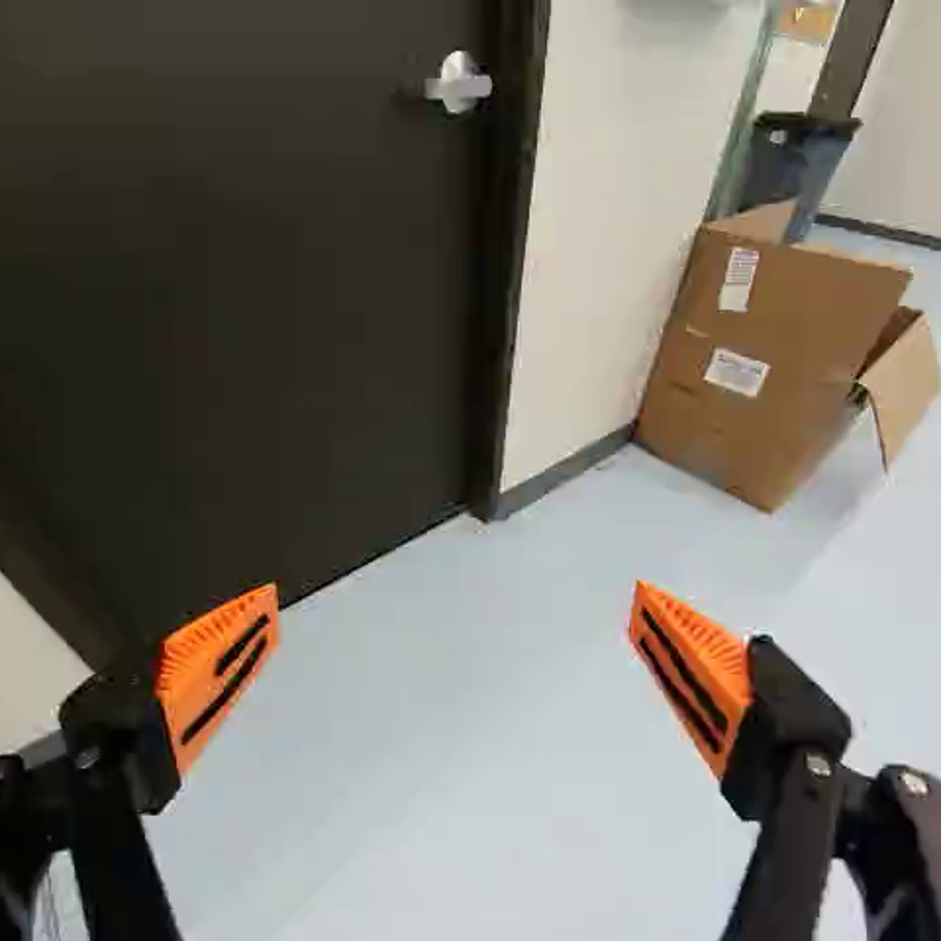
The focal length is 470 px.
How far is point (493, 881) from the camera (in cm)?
78.8
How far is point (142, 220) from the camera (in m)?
0.663
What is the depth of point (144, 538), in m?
0.886
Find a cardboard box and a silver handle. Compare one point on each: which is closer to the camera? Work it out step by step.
Cardboard box: at (781, 346), depth ≈ 119.8 cm
Silver handle: at (457, 83), depth ≈ 69.7 cm
Comparison: 69.7 < 119.8
Answer: silver handle
